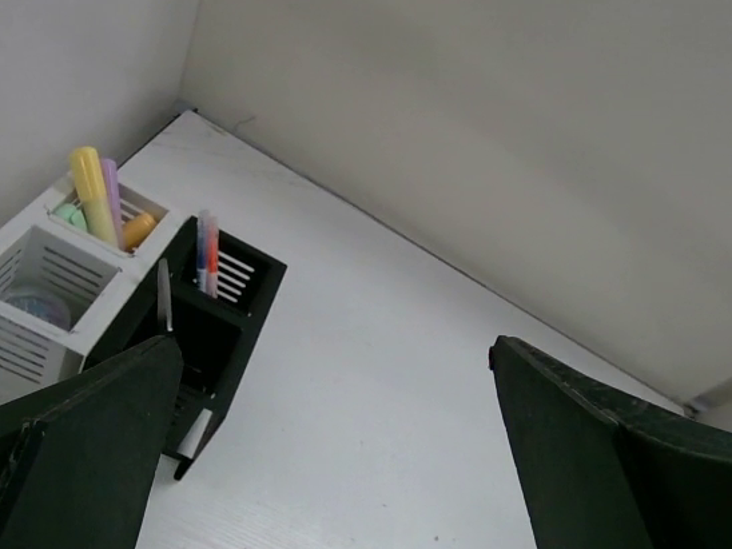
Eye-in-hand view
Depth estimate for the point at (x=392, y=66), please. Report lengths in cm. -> 77.4
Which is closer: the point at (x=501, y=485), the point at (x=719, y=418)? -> point at (x=501, y=485)
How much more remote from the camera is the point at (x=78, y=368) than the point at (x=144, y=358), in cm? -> 25.7
